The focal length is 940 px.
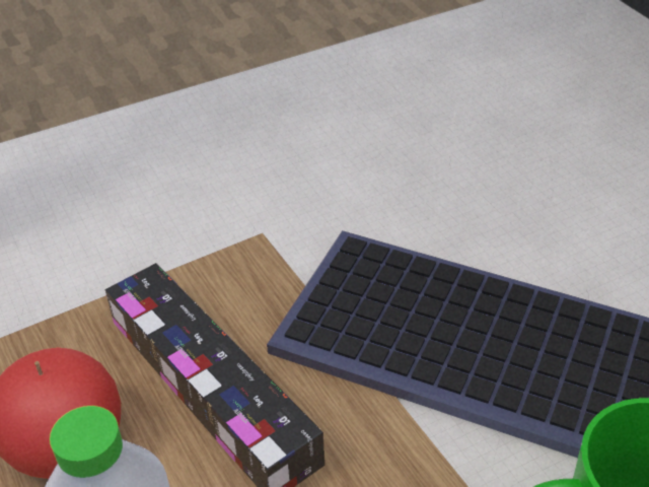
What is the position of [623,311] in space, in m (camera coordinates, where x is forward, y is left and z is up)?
(0.672, -0.214, -0.049)

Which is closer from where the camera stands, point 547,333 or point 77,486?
point 77,486

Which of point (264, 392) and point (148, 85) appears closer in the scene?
point (264, 392)

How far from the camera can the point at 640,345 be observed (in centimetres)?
64.4

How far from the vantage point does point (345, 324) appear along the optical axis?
670 millimetres

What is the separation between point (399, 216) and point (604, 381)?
22.9 cm

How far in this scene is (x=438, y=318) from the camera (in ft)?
2.209

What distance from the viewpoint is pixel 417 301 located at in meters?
0.686

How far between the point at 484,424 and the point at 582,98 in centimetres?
40.4

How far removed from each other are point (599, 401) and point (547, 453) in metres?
0.049

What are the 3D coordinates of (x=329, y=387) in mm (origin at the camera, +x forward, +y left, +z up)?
(648, -3, -99)

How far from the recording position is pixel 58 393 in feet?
1.839

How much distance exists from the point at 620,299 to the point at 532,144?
0.197m

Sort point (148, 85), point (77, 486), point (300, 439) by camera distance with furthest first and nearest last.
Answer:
point (148, 85)
point (300, 439)
point (77, 486)

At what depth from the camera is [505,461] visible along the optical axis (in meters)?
0.600

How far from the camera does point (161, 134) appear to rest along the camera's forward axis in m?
0.872

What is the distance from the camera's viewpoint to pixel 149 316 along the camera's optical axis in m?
0.652
